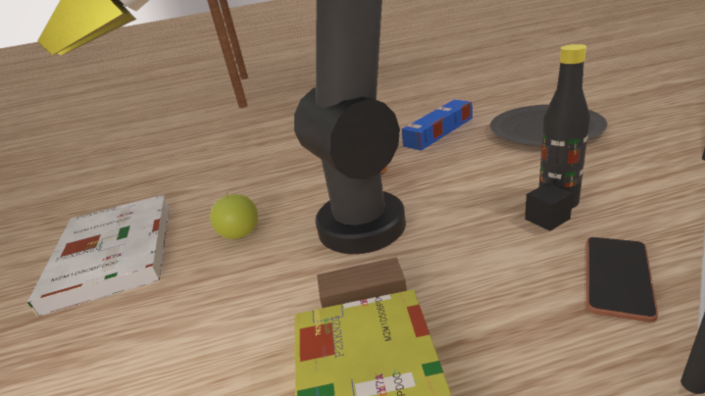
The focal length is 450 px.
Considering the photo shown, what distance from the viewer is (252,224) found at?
71.9cm

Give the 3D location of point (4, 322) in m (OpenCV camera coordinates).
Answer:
(-0.490, 0.177, 0.641)

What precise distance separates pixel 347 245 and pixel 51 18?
414mm

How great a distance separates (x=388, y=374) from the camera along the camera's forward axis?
15.99 inches

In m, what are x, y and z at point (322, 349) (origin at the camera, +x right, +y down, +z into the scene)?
(-0.030, 0.153, 0.446)

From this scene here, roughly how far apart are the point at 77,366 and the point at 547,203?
2.084 feet

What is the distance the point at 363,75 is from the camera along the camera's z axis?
1.847 ft

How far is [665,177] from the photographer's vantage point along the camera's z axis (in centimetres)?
69.7

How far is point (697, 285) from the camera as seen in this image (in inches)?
19.45

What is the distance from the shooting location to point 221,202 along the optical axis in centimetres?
71.1

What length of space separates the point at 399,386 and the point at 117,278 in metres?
0.46

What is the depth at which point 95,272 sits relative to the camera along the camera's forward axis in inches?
26.27

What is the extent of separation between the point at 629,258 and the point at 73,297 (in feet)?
2.46

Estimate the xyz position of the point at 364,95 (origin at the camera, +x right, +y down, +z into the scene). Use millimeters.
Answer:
(16, -130, 573)

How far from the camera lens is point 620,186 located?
27.36 inches

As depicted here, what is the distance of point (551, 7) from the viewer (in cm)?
208.0
